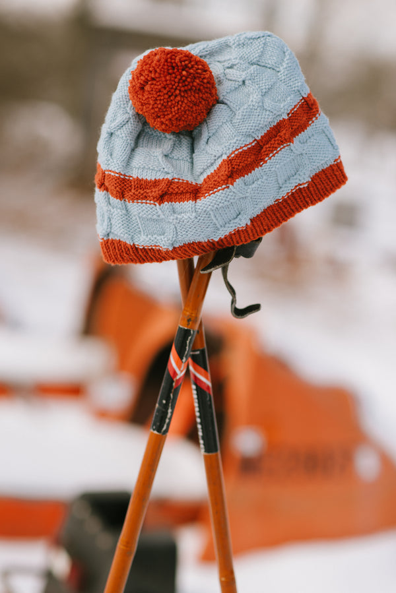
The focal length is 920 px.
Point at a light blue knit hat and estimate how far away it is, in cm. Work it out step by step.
Pixel: (214, 155)
Edge pixels: (97, 226), (307, 88)
Size in pixels = √((307 - 97)² + (226 - 88)²) = 251 px
Actual size ≈ 22.4 cm
Distance from the camera = focal length × actual size / size in pixels = 920 × 22.4 / 251 = 82.1 cm
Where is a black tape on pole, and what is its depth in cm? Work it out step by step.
Pixel: (172, 379)
Edge pixels: (158, 432), (187, 329)
Size in pixels = √((187 - 158)² + (432 - 329)²) = 107 px
Actual size ≈ 9.9 cm
Distance from the camera = focal length × actual size / size in pixels = 920 × 9.9 / 107 = 85.1 cm
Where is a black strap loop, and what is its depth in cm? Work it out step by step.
Pixel: (224, 264)
Edge pixels: (231, 247), (239, 318)
Size in pixels = √((239 - 231)² + (318 - 247)²) = 71 px
Actual size ≈ 6.7 cm
Distance from the camera = focal length × actual size / size in pixels = 920 × 6.7 / 71 = 86.8 cm
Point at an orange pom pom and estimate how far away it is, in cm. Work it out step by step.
Pixel: (172, 89)
Edge pixels: (133, 70), (210, 108)
Size in pixels = √((210 - 133)² + (108 - 70)²) = 86 px
Actual size ≈ 7.5 cm
Distance from the camera = focal length × actual size / size in pixels = 920 × 7.5 / 86 = 80.2 cm
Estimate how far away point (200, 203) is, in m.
0.809
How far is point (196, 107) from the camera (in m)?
0.805
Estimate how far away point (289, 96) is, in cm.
81.5
